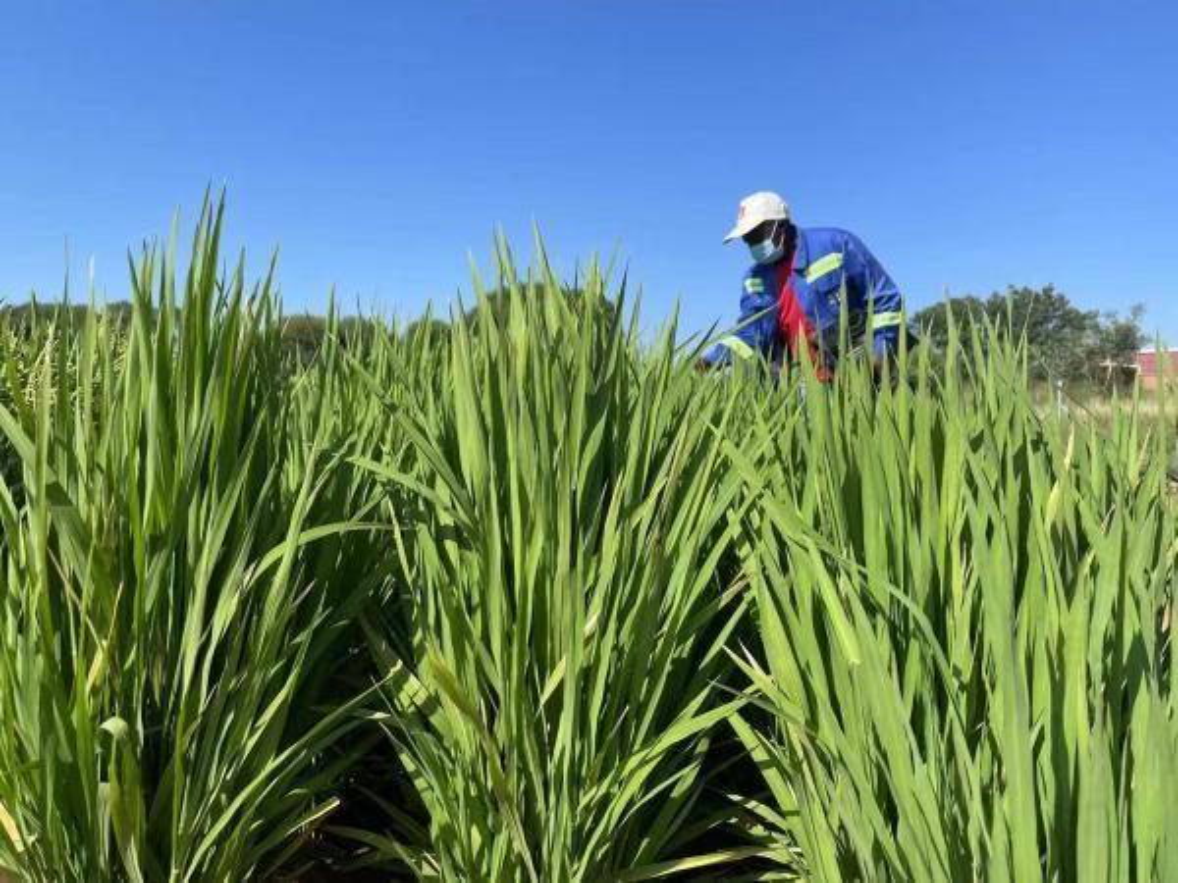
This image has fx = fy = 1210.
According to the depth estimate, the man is 4.68m from the camera.
